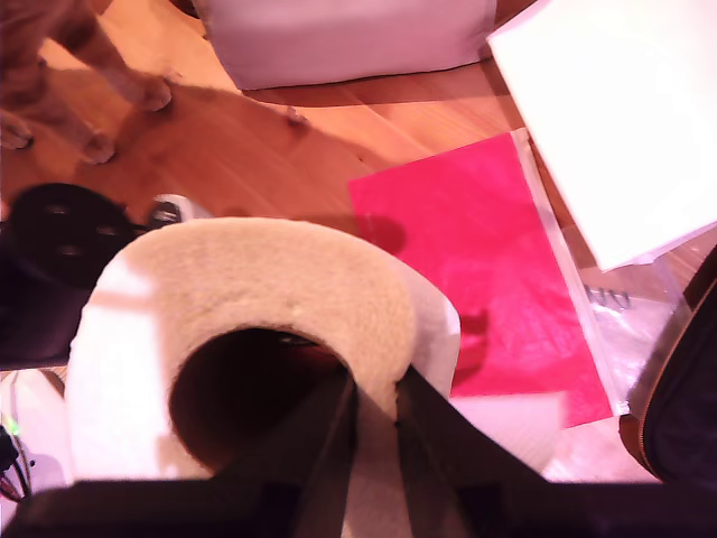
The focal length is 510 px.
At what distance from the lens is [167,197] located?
0.302 meters

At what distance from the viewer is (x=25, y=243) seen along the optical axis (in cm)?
23.0

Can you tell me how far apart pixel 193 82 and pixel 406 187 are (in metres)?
0.270

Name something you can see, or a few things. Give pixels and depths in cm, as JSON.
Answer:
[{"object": "roll", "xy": [258, 281], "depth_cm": 10.9}]

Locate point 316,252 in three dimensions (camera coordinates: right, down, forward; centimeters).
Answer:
(-1.1, -0.4, 10.9)

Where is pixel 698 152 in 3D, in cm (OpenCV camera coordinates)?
(22.5, -8.0, 34.4)

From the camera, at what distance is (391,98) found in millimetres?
503

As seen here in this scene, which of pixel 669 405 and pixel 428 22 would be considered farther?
pixel 428 22

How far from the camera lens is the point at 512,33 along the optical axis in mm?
428

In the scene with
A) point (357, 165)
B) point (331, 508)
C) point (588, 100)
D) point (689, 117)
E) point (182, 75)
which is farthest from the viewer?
point (182, 75)

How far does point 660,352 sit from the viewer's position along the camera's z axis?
400 millimetres

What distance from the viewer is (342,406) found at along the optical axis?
104 mm

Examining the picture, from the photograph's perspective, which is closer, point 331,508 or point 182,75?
point 331,508

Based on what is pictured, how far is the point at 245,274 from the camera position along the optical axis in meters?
0.109

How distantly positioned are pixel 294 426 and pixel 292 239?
0.039 m

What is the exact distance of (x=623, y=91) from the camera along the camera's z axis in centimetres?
37.5

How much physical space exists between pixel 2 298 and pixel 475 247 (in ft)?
1.119

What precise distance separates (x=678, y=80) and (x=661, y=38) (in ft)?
0.110
